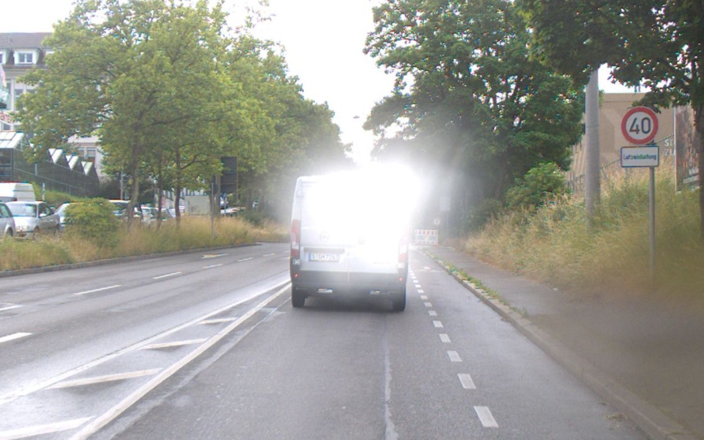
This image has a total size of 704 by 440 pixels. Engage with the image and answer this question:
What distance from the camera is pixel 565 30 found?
17196mm

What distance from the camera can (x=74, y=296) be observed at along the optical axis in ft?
64.8

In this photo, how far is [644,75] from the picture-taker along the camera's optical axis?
21.0m

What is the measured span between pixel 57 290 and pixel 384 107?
40319mm

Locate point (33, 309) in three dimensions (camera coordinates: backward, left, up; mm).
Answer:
(-16834, 5004, -1346)

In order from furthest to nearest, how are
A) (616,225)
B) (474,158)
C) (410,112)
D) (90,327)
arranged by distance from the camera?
(410,112)
(474,158)
(616,225)
(90,327)

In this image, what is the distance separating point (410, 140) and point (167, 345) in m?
49.0

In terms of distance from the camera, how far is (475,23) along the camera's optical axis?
2445 inches

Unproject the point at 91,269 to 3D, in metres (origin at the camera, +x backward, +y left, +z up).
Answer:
(-29.17, 7.07, -1.28)

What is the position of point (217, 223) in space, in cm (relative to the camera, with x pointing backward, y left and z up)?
(-5852, 728, -21)

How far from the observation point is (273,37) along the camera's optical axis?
61.4m

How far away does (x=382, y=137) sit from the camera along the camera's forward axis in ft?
203

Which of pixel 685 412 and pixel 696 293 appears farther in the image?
pixel 696 293

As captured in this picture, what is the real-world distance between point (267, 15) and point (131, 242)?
946 inches

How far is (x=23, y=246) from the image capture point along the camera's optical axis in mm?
28907

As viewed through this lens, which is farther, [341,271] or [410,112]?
[410,112]

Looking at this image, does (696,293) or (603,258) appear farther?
(603,258)

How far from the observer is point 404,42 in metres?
65.8

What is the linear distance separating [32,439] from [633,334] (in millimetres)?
8807

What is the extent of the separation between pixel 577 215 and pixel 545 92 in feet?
88.7

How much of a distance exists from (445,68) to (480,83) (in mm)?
1997

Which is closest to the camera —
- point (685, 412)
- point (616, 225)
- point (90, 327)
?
point (685, 412)

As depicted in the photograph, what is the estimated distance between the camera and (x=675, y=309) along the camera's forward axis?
14848 mm
